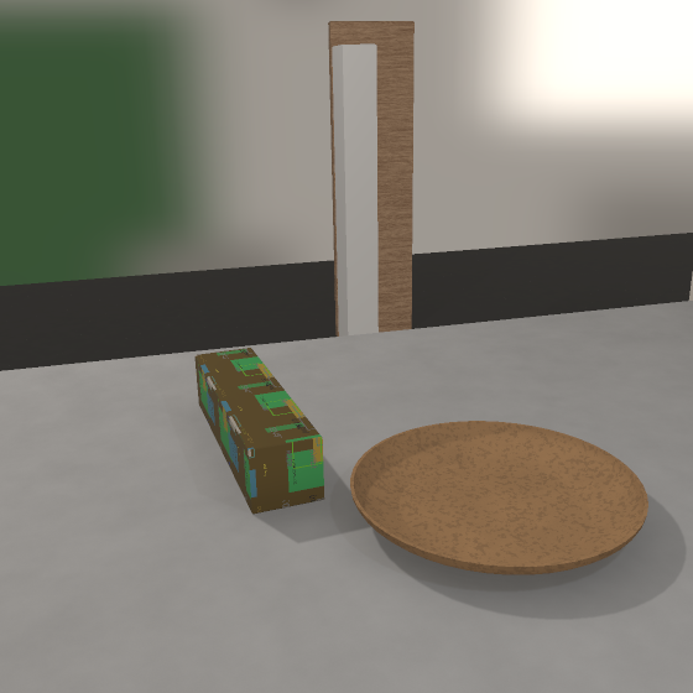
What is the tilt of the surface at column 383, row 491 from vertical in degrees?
70

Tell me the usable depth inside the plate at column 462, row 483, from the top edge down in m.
0.022

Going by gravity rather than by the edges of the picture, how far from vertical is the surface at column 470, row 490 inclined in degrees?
90

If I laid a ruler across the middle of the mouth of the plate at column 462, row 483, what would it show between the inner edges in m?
0.218

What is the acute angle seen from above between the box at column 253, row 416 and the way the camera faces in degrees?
20

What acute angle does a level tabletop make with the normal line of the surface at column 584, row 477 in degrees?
69

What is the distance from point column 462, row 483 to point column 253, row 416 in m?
0.182

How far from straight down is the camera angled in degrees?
71

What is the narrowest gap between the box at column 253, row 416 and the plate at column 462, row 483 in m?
0.022

